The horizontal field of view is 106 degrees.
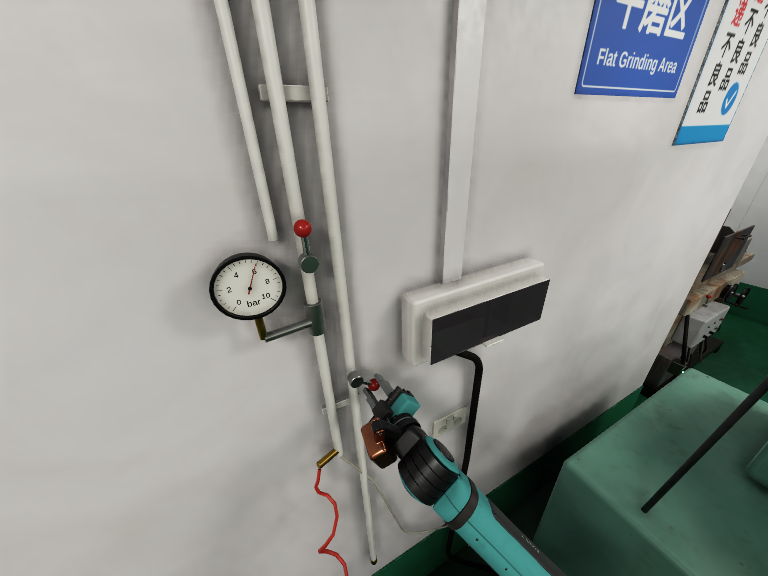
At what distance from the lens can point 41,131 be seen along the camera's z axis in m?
0.34

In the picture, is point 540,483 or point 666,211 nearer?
point 666,211

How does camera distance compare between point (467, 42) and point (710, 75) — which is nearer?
point (467, 42)

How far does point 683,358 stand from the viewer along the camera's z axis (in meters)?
2.20

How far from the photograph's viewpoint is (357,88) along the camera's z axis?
472mm

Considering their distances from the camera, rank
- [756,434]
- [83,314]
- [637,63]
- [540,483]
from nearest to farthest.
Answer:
[83,314]
[637,63]
[756,434]
[540,483]

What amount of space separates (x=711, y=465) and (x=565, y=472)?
49.5cm

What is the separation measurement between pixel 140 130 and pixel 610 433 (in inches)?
64.14

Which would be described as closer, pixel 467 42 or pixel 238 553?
pixel 467 42

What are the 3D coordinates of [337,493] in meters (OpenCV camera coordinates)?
(-0.142, 0.630, 0.879)

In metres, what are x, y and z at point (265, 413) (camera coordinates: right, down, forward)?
(-0.264, 0.280, 0.640)

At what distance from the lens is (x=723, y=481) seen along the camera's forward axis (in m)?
0.96

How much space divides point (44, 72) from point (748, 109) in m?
2.07

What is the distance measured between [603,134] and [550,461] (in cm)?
178.7

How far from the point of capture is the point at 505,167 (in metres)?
0.68

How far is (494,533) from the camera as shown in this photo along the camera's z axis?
453mm

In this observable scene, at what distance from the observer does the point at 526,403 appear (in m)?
1.26

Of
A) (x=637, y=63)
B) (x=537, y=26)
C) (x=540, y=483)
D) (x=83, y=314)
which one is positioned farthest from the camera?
(x=540, y=483)

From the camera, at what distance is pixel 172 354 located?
0.50m

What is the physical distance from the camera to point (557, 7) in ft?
1.91

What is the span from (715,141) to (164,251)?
1824 mm

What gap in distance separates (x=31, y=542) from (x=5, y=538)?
39mm

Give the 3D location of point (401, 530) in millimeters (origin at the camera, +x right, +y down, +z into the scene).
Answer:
(72, 998, 1182)
